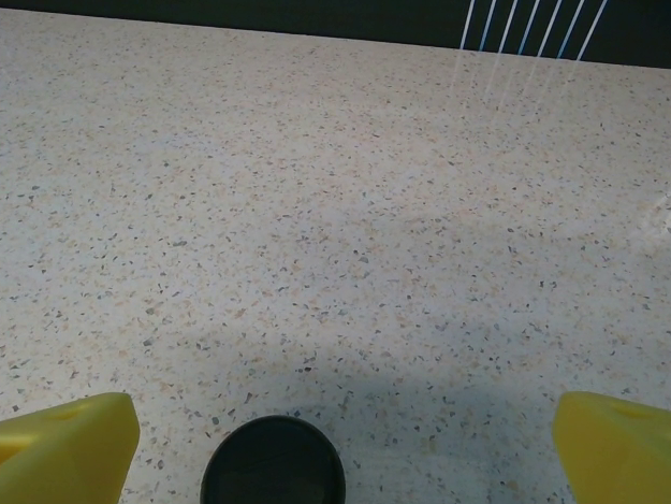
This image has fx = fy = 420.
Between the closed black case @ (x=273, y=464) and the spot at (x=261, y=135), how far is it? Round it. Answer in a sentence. Between the spot at (x=261, y=135) and the closed black case @ (x=273, y=464), the distance is 0.23m.
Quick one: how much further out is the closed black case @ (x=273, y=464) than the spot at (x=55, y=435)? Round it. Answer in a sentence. Along the depth axis, the closed black case @ (x=273, y=464) lies beyond the spot at (x=55, y=435) by 0.07m.
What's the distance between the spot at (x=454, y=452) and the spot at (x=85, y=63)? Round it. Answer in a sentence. The vector from the spot at (x=454, y=452) to the spot at (x=85, y=63) has a length of 0.41m.
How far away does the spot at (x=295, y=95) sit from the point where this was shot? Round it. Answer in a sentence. The camera sees the spot at (x=295, y=95) at a depth of 0.34m.
